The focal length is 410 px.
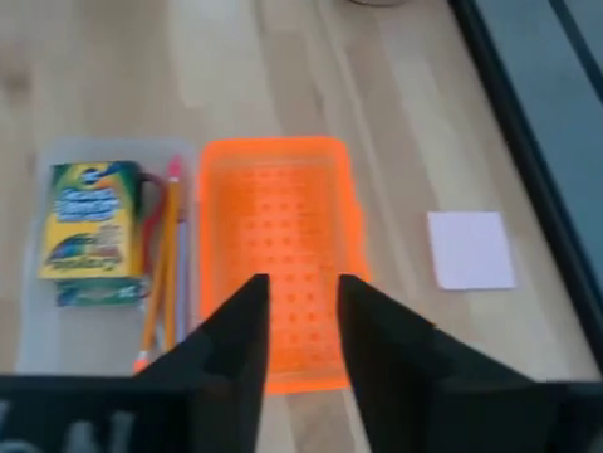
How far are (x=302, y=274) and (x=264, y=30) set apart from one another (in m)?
0.278

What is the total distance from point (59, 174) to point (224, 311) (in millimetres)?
309

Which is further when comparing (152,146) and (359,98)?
(359,98)

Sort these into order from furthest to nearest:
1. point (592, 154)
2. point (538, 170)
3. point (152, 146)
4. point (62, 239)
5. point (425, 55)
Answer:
1. point (592, 154)
2. point (425, 55)
3. point (538, 170)
4. point (152, 146)
5. point (62, 239)

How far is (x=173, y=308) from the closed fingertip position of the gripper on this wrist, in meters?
0.252

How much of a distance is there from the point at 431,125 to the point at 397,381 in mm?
423

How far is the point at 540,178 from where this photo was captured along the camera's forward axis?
1.427 ft

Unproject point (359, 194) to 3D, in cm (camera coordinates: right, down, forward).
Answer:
(5.6, -3.2, 41.0)

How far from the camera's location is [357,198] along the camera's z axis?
409mm

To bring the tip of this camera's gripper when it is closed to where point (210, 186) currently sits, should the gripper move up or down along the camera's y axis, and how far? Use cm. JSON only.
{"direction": "up", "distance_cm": 5.6}

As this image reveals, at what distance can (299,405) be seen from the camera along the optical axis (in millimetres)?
339

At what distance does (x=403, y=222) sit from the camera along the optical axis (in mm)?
409

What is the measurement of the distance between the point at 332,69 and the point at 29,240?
1.144 ft

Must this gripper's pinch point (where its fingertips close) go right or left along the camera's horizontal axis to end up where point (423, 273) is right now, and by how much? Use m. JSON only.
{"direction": "right", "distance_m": 0.114}

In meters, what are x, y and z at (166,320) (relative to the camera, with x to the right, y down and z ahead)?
(-0.112, 0.078, 0.329)

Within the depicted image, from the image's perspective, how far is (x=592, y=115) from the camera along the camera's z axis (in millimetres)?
1432

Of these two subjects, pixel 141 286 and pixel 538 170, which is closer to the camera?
pixel 141 286

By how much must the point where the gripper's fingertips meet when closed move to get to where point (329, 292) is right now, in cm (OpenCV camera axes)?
(2.4, 4.0, 26.0)

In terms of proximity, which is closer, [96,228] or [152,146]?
[96,228]

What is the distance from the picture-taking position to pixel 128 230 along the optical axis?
31.3 centimetres

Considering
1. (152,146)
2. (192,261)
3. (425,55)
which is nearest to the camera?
(192,261)

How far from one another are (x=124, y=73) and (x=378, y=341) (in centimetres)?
42.3

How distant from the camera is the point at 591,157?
1391mm

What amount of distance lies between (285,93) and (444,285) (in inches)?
9.77

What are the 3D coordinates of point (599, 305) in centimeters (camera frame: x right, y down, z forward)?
(27.8, 7.4, 40.6)

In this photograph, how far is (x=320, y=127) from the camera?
42.6 cm

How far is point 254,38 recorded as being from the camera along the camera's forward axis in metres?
0.448
